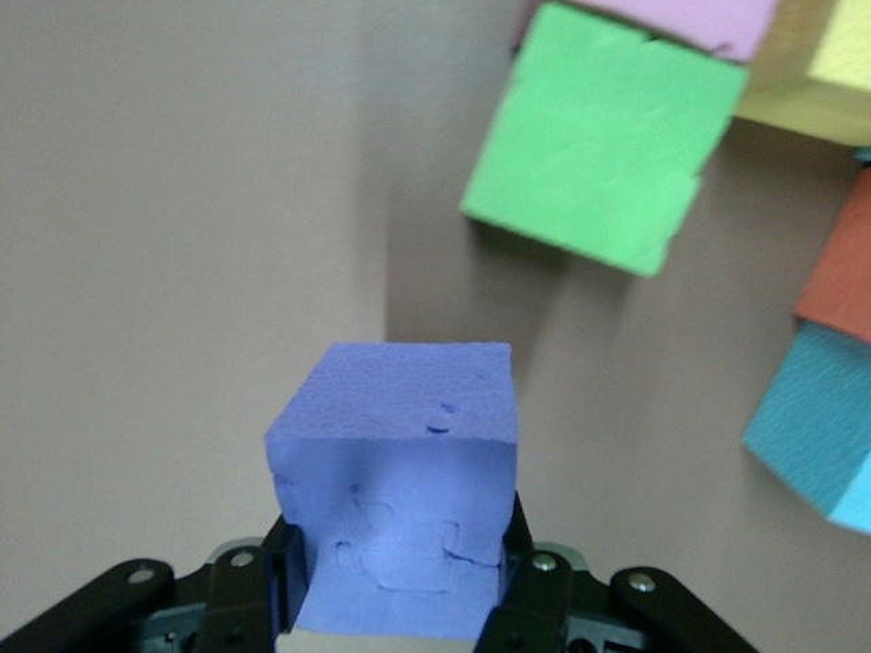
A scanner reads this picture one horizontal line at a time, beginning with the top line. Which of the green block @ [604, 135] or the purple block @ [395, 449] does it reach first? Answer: the green block
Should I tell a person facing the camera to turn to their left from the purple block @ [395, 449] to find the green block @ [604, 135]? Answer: yes
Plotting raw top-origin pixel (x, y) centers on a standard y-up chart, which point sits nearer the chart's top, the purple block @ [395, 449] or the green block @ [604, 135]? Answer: the purple block
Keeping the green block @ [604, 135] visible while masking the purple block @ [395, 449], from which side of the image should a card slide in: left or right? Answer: left
